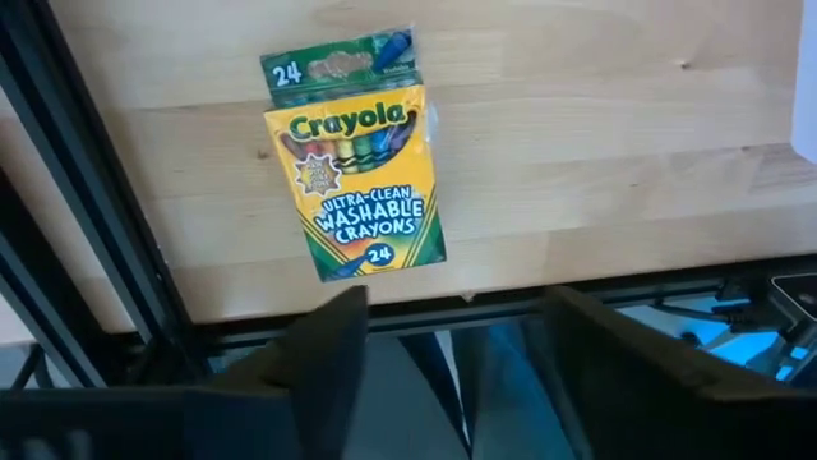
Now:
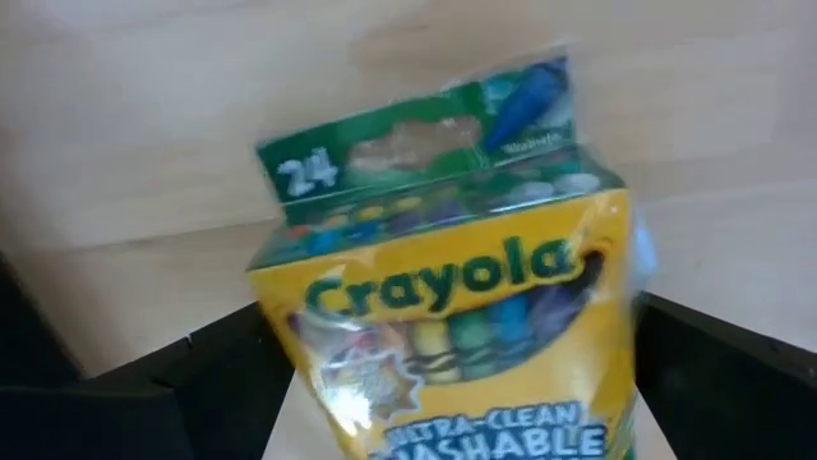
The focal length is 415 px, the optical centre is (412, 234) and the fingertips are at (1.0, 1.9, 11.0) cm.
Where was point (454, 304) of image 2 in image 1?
[355, 132]
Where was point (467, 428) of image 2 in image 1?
[361, 200]
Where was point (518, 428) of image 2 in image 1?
[384, 200]
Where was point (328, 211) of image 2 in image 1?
[295, 94]
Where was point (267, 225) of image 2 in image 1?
[261, 102]
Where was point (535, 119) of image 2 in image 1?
[397, 57]
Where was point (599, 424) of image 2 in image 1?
[420, 198]
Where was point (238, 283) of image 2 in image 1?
[239, 135]
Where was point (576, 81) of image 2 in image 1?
[415, 42]
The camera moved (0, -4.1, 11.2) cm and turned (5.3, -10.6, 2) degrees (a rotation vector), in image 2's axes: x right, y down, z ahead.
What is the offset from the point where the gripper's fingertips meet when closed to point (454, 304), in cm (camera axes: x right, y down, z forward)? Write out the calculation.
In image 1: (355, 132)
Lens distortion: small
With the camera's turn undone = (355, 132) rotated by (-5.3, 10.6, -2) degrees = (430, 173)
Shift in y = 173 − 304 = -131 px
Pixels from centre = 173 − 234 = -61 px
Depth = (focal length × move down − pixels from centre × move ahead) / shift = (415 × (-4.1) − (-61) × 11.2) / (-131) = (-1701.5 − (-683.2)) / (-131) = -1018.3 / (-131) = 7.8 cm
Right of the camera = (x − centre x) × depth / focal length = (454 − 412) × 7.8 / 415 = 0.8 cm
Down from the camera = (y − centre y) × depth / focal length = (304 − 234) × 7.8 / 415 = 1.3 cm
Offset = (right, down, depth) − fingertips = (0.8, 1.3, 7.8) − (1.0, 1.9, 11.0) = (-0.2, -0.6, -3.2) cm
If I closed now, would that point be between the fingertips? maybe
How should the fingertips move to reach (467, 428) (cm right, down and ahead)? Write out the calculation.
In image 1: (361, 200)
Lens distortion: small
With the camera's turn undone = (361, 200) rotated by (-5.3, 10.6, -2) degrees = (438, 239)
Shift in y = 239 − 428 = -189 px
Pixels from centre = 239 − 234 = 5 px
Depth = (focal length × move down − pixels from centre × move ahead) / shift = (415 × (-4.1) − 5 × 11.2) / (-189) = (-1701.5 − 56) / (-189) = -1757.5 / (-189) = 9.3 cm
Right of the camera = (x − centre x) × depth / focal length = (467 − 412) × 9.3 / 415 = 1.2 cm
Down from the camera = (y − centre y) × depth / focal length = (428 − 234) × 9.3 / 415 = 4.3 cm
Offset = (right, down, depth) − fingertips = (1.2, 4.3, 9.3) − (1.0, 1.9, 11.0) = (0.2, 2.4, -1.7) cm
If I closed now, would that point be between the fingertips? maybe
